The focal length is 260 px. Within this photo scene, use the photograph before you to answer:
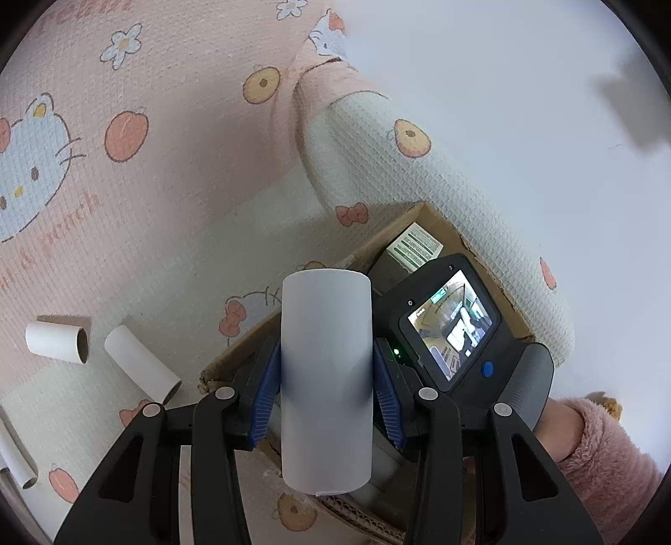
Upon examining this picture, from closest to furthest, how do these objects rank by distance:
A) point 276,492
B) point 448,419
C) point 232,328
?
point 448,419 < point 276,492 < point 232,328

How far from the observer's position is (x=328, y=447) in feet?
0.303

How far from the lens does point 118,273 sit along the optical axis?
261mm

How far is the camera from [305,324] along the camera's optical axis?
0.343 ft

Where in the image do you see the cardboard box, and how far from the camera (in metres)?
(424, 217), 0.302 metres

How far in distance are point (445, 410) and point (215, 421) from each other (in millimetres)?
70

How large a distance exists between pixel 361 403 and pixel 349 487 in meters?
0.044

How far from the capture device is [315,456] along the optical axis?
3.63 inches

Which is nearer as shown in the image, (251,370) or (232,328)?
(251,370)

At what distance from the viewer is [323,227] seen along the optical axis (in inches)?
16.26

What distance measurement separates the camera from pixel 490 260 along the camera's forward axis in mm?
286

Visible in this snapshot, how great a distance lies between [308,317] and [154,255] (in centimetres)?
31.9

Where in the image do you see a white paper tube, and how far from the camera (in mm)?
(326,377), 98 mm

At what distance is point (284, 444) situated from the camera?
0.102 metres

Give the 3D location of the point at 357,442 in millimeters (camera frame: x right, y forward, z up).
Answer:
(10, 96, -71)

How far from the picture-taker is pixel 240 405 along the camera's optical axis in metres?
0.072

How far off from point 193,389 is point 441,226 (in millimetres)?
355

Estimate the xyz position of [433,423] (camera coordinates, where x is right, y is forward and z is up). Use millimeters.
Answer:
(29, 63, -42)

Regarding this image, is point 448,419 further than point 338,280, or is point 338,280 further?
point 338,280
